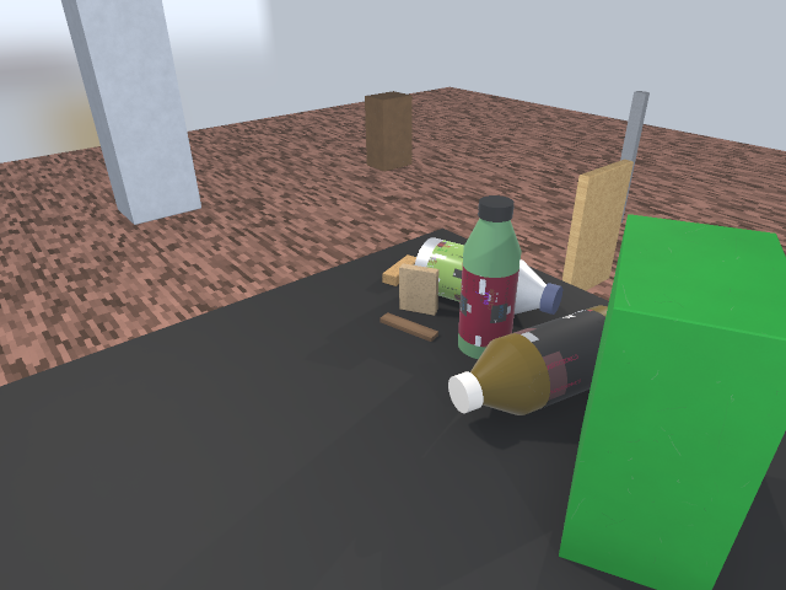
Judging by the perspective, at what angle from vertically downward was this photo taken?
approx. 60°
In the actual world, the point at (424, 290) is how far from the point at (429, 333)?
approx. 51 millimeters
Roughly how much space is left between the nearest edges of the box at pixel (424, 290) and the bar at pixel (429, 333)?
approx. 19 millimeters
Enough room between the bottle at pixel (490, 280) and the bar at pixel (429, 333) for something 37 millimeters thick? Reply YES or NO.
NO
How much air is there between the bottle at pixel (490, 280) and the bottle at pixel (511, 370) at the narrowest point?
approx. 26 millimeters
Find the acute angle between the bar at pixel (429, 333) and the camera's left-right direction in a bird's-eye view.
approx. 35°
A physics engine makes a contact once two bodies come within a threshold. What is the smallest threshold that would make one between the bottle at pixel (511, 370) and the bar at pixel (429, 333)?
approx. 83 millimeters
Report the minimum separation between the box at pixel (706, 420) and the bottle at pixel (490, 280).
approx. 107 millimeters
